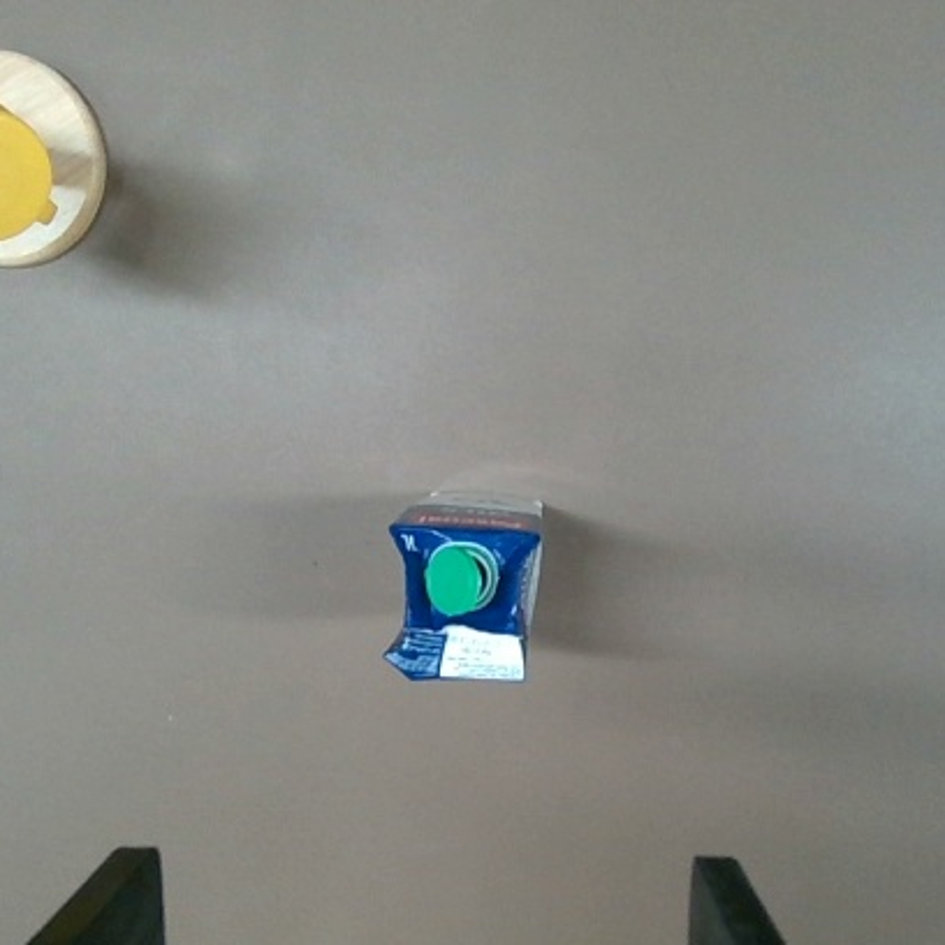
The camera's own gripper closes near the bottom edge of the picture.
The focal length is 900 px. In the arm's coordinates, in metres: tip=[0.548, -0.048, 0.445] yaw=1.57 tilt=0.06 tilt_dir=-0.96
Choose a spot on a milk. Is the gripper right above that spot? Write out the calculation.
Milk: pixel (466, 591)
Going straight down, the gripper lands at: (489, 633)
Gap right in the picture ≈ -0.009 m
Gap up in the picture ≈ 0.021 m
Picture right, in the arm's axes = (cos(yaw), sin(yaw)) = (cos(1.57), sin(1.57)) = (0.001, 1.000)
Picture up, in the arm's axes = (-sin(yaw), cos(yaw)) = (-1.000, 0.001)
Move = gap right * picture right + gap up * picture up = -0.009 * (0.001, 1.000) + 0.021 * (-1.000, 0.001) = (-0.021, -0.009) m
New position = tip + move = (0.548, -0.048) + (-0.021, -0.009) = (0.527, -0.057) m
Distance to move = sqrt((-0.021)^2 + (-0.009)^2) = 0.023 m
Lined up (within 0.02 m)? 0.023 >= 0.02, so no
